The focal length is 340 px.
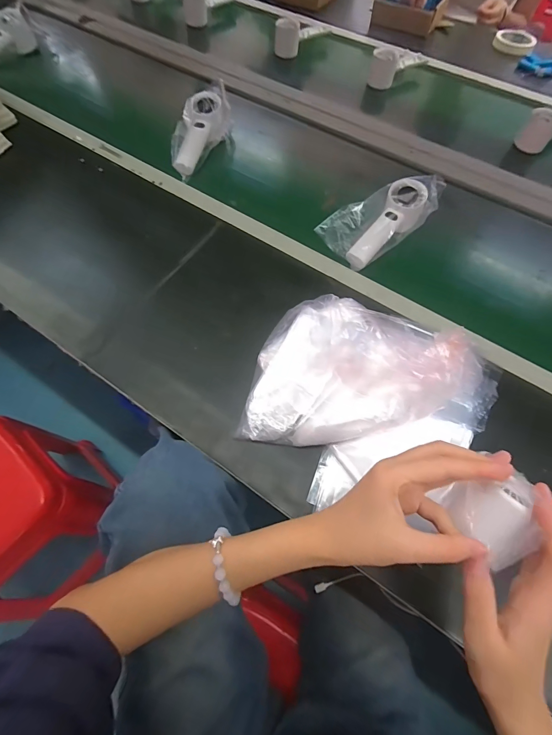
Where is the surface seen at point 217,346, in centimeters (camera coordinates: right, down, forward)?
(-8.3, -3.0, 48.4)

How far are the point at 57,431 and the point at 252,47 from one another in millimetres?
1366

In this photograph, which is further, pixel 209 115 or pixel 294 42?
pixel 294 42

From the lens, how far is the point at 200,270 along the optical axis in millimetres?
507

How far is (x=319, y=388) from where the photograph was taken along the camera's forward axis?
0.404 metres

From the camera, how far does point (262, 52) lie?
3.126 ft

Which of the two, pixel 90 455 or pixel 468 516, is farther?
pixel 90 455

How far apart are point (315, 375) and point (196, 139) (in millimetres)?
494

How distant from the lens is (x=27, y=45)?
760mm

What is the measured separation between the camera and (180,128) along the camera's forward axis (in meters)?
0.555

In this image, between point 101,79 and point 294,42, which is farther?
point 101,79

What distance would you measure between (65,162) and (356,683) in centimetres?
92.8

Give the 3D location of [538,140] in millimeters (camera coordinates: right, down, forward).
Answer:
(505, -436, 656)

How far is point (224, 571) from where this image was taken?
0.266 metres

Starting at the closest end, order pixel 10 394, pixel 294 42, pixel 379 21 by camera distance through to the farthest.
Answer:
1. pixel 294 42
2. pixel 379 21
3. pixel 10 394

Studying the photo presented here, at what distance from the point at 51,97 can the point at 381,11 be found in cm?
85.5

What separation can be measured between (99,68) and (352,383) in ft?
3.433

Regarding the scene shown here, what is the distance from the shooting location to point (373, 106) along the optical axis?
792mm

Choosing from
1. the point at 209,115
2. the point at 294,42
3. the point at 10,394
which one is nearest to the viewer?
the point at 209,115

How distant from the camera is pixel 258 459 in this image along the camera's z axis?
39.9cm

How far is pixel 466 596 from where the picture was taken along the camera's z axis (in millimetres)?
242

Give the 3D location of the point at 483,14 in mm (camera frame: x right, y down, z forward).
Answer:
(557, -947, 915)

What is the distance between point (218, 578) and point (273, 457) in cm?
15.3
